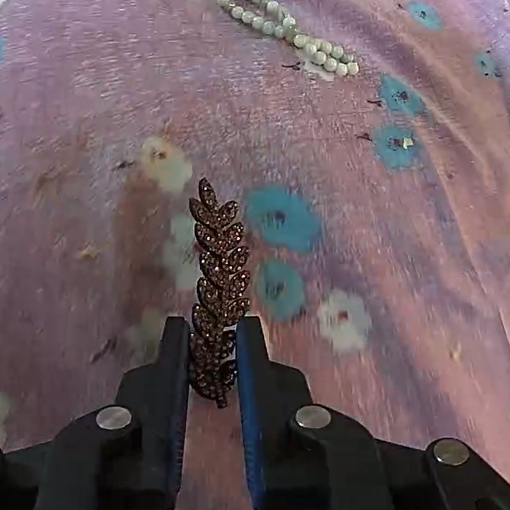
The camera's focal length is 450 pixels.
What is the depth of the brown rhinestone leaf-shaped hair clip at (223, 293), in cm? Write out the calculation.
Real size ≈ 1.7 cm
Opposite edges: (194, 293), (249, 293)
Apparent size = 249 - 194 = 55 px
Distance from the camera = focal length × real size / apparent size = 450 × 1.7 / 55 = 13.9 cm
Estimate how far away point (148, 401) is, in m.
0.09
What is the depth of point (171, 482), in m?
0.07
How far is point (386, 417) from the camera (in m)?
0.13
